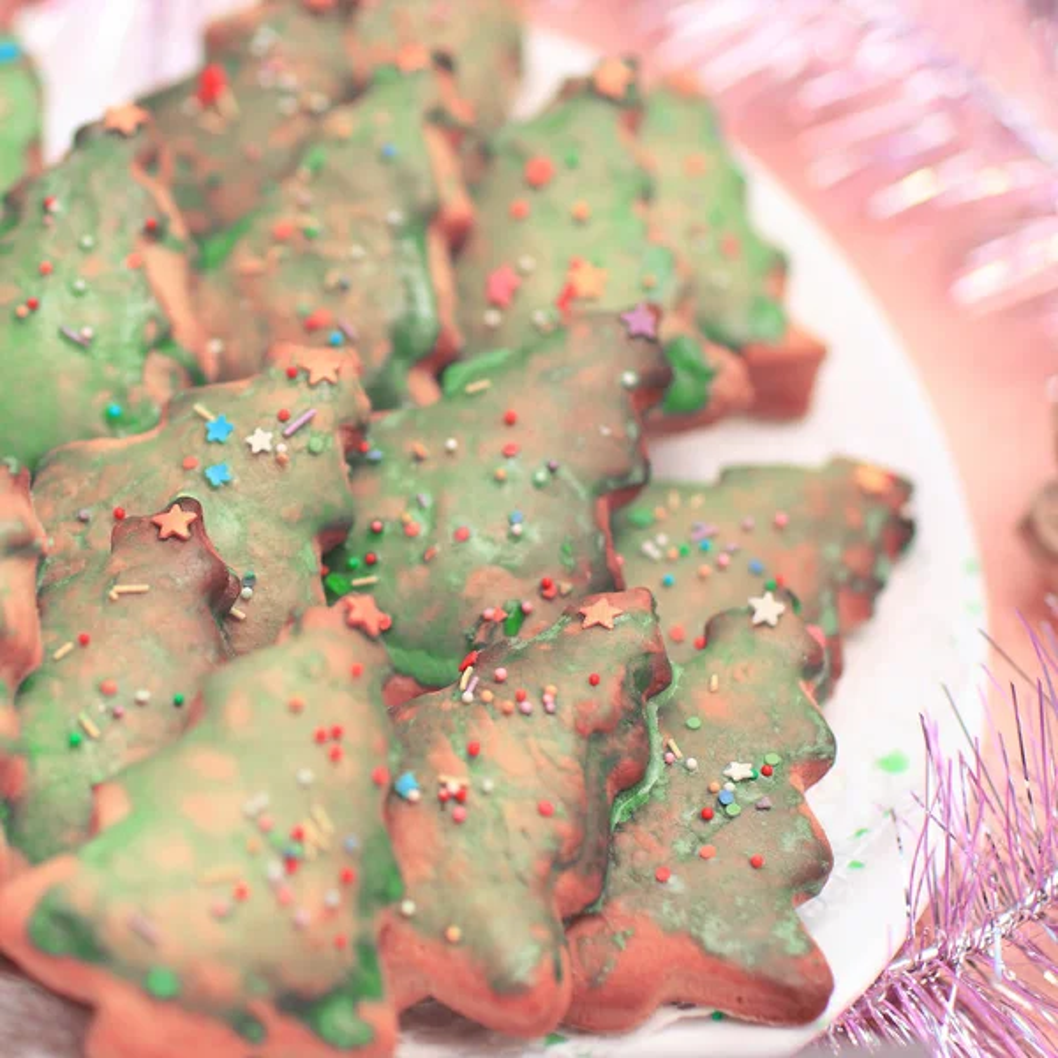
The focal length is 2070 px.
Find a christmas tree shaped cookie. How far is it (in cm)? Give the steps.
Location: (517, 810)
Opposite edges: (447, 1004), (595, 598)
Span in pixels = sqrt((595 - 447)^2 + (1004 - 598)^2) = 432 px
Physical span: about 7.3 cm
Distance from the camera = focal length * physical span / span in pixels = 2070 * 7.3 / 432 = 35.0 cm
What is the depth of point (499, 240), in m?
0.436
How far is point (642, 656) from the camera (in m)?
0.365
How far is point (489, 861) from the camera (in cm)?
34.6
